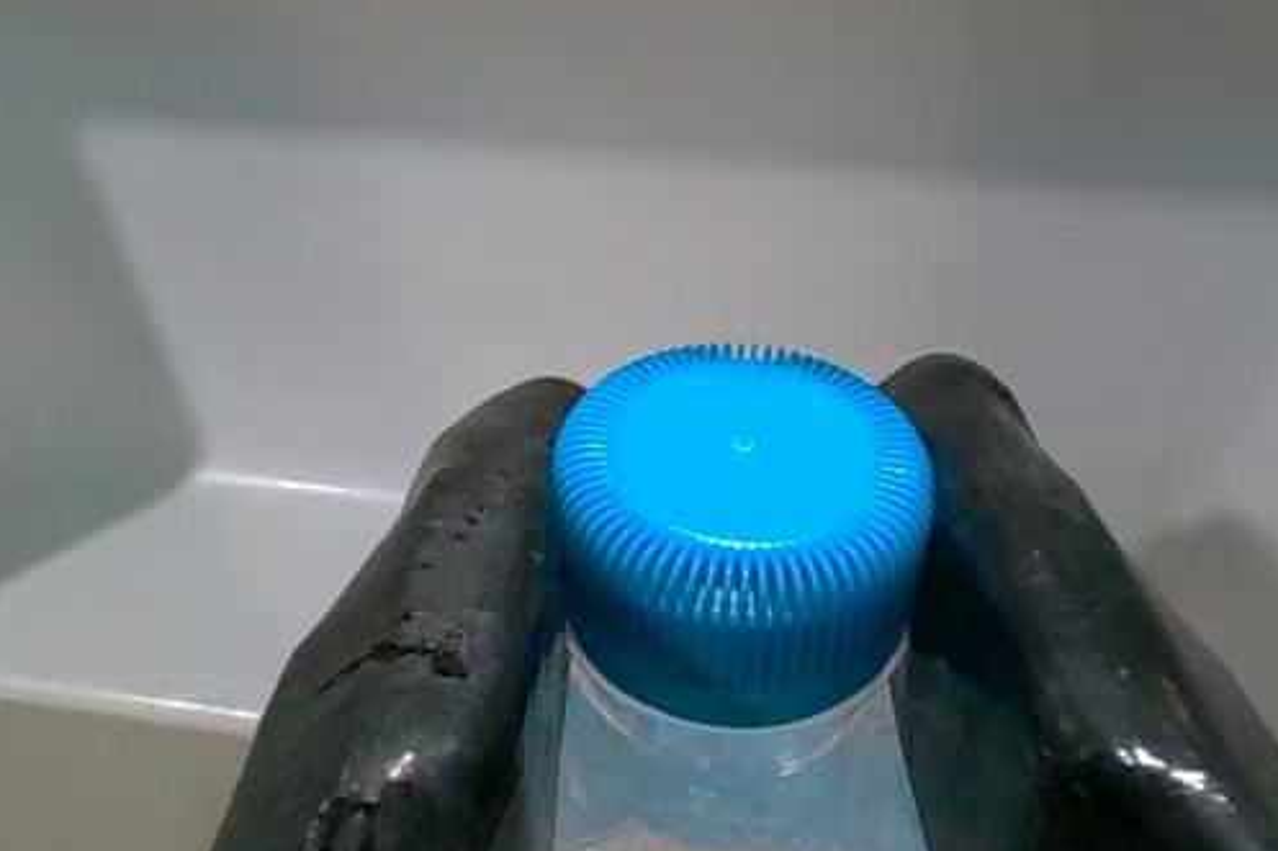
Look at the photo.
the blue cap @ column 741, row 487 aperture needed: 0.026 m
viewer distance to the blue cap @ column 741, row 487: 0.076 m
